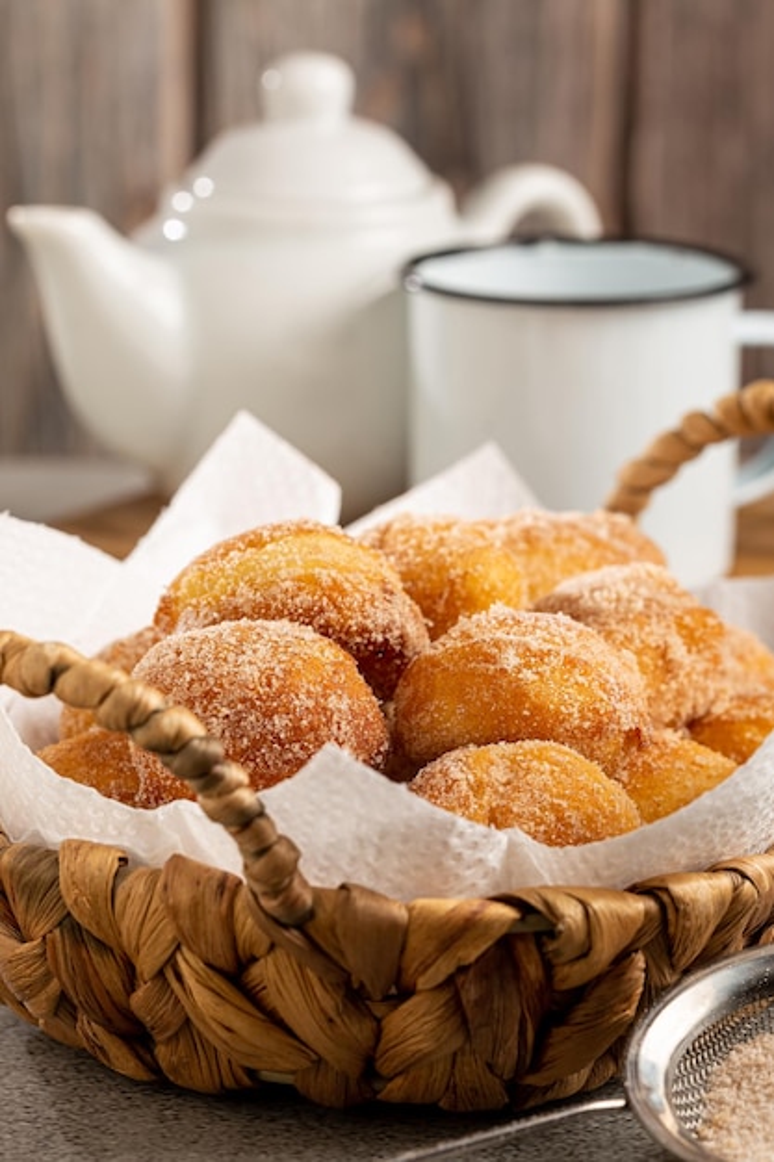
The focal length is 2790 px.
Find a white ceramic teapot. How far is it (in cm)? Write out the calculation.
Location: (270, 286)
Edges: (64, 381), (554, 169)
Size in the image = sqrt((554 - 64)^2 + (381 - 169)^2) = 534 px
Actual size: about 15.9 cm
Depth = focal length * actual size / size in the image = 2790 * 15.9 / 534 = 83.1 cm
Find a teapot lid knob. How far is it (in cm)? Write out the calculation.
Location: (307, 88)
Edges: (260, 90), (353, 86)
Size in the image = sqrt((353 - 260)^2 + (90 - 86)^2) = 93 px
Actual size: about 2.8 cm
Depth = focal length * actual size / size in the image = 2790 * 2.8 / 93 = 84.0 cm
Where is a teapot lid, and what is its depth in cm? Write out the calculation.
Location: (305, 151)
Edges: (192, 166), (401, 140)
Size in the image = sqrt((401 - 192)^2 + (166 - 140)^2) = 211 px
Actual size: about 6.3 cm
Depth = focal length * actual size / size in the image = 2790 * 6.3 / 211 = 83.3 cm
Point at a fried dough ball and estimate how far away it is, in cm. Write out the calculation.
Location: (303, 594)
Edges: (186, 567), (424, 620)
Size in the image = sqrt((424 - 186)^2 + (620 - 567)^2) = 244 px
Actual size: about 4.9 cm
Depth = focal length * actual size / size in the image = 2790 * 4.9 / 244 = 56.0 cm
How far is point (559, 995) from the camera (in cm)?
52.1
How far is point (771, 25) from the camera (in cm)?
98.4
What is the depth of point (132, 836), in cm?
53.1
